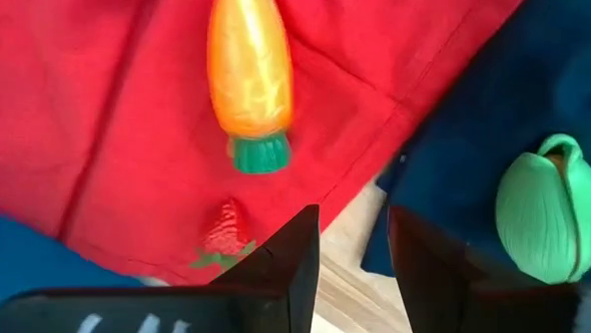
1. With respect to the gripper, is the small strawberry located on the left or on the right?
left
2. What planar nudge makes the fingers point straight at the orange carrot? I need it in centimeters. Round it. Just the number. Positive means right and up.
-4, 5
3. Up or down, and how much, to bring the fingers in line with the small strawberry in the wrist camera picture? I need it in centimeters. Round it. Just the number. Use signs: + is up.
-6
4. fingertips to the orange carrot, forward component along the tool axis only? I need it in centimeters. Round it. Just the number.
5
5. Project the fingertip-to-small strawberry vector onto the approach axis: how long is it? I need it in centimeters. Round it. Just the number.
8
